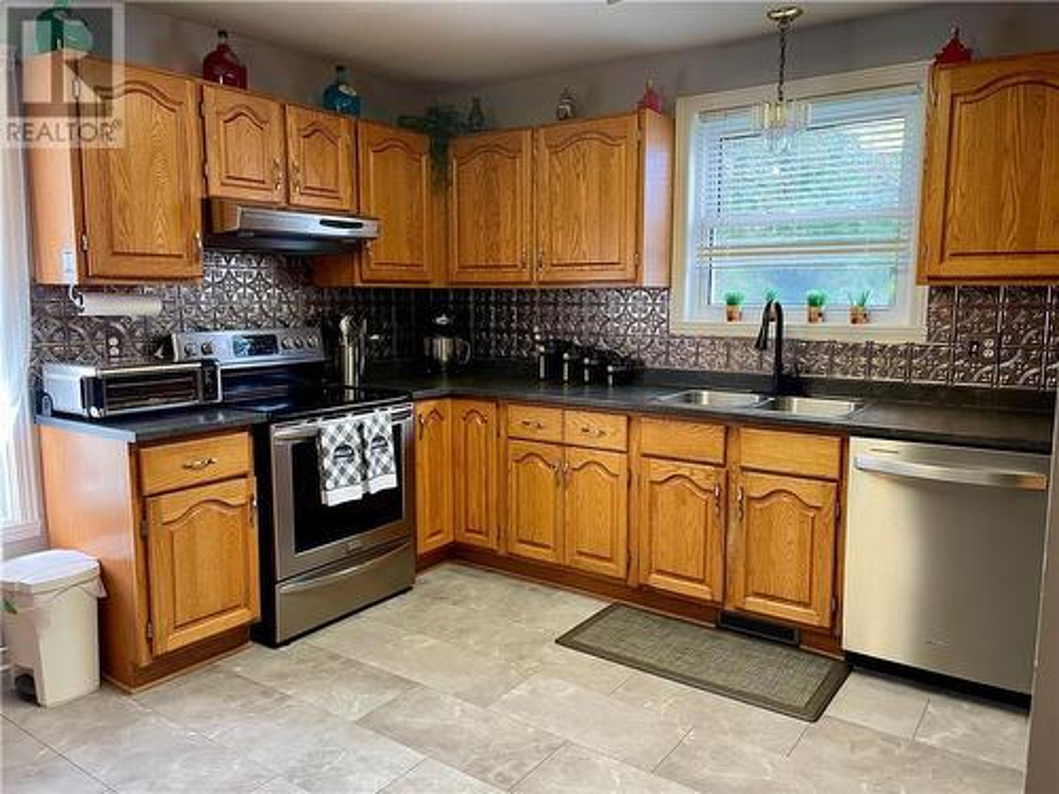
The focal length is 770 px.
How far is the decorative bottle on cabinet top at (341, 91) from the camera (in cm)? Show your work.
Opposite edges: (342, 65), (342, 114)
Physical size: about 24.0 cm
Size in pixels = 114 - 65 = 49 px
Distance = focal length * physical size / size in pixels = 770 * 24.0 / 49 = 377.1 cm
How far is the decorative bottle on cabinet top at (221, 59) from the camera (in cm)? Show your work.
Opposite edges: (223, 29), (223, 85)
Physical size: about 23.5 cm
Size in pixels = 85 - 29 = 56 px
Distance = focal length * physical size / size in pixels = 770 * 23.5 / 56 = 323.1 cm
